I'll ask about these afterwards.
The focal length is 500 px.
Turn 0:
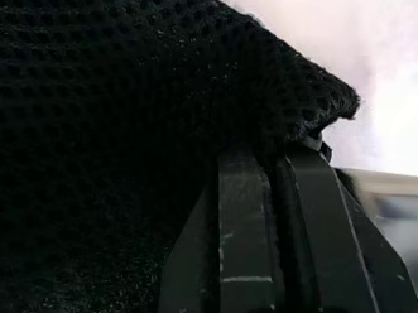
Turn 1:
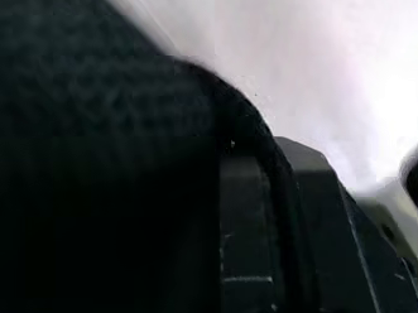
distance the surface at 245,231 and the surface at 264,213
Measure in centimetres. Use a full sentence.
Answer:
distance from the surface at 245,231 to the surface at 264,213 is roughly 0.5 centimeters
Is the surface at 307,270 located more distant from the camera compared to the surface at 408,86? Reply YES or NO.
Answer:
NO
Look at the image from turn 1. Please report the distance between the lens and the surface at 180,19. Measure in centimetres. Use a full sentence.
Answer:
The range from the camera to the surface at 180,19 is 23.2 centimeters.
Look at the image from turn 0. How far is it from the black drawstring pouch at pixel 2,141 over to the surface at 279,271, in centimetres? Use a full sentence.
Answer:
The black drawstring pouch at pixel 2,141 and the surface at 279,271 sit about 5.8 centimeters from each other.
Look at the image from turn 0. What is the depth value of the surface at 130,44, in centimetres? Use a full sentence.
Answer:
Along the camera's viewing axis, the surface at 130,44 is 11.0 centimeters out.
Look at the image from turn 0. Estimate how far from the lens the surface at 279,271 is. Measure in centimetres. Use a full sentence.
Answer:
Seen from the camera, the surface at 279,271 lies at a depth of 6.3 centimeters.
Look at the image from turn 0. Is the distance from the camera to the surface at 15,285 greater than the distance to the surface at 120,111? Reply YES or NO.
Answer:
NO
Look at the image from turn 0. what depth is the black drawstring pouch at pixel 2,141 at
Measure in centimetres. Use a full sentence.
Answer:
The black drawstring pouch at pixel 2,141 has a depth from the camera of 9.2 centimeters.
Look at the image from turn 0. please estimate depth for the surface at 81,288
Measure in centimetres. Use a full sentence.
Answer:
From the lens, the surface at 81,288 is about 9.4 centimeters away.
